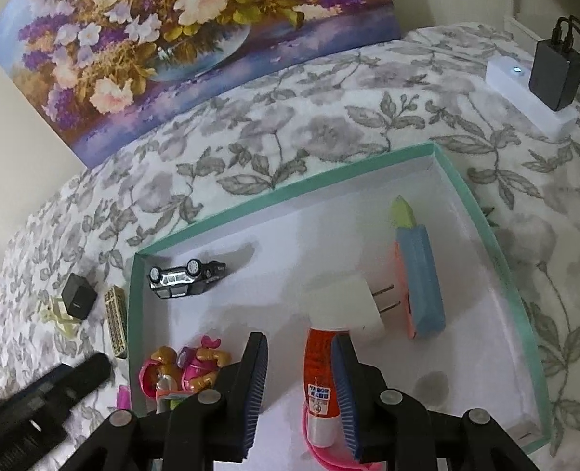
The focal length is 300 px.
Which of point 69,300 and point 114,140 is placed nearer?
point 69,300

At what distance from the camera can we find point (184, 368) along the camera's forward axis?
195 mm

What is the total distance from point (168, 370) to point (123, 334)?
0.09 m

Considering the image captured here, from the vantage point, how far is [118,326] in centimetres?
25.5

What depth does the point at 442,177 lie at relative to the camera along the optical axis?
0.22 m

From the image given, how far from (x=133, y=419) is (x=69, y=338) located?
357 mm

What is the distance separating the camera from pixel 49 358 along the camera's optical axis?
0.984ft

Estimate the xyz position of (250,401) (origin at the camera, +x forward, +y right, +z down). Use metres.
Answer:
(0.080, -0.012, 0.050)

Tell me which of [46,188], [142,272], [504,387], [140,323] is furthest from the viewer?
[46,188]

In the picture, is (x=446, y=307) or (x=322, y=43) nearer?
(x=446, y=307)

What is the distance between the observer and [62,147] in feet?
1.52

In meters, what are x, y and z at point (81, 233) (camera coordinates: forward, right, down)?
(0.391, -0.334, -0.011)

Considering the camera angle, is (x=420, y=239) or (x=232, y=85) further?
(x=232, y=85)

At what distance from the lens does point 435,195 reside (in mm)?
219

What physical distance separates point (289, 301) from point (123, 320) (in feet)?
0.59

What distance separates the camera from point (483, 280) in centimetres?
17.7

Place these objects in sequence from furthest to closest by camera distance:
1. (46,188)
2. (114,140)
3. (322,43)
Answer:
(46,188), (114,140), (322,43)

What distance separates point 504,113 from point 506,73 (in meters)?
0.05

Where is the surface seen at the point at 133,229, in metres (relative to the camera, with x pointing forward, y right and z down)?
(0.334, -0.195, -0.010)

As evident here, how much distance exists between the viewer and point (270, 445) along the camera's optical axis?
0.17 m

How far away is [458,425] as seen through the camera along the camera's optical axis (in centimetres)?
6.0

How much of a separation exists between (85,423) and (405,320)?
1.179 feet

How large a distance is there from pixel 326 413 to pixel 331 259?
11.5cm
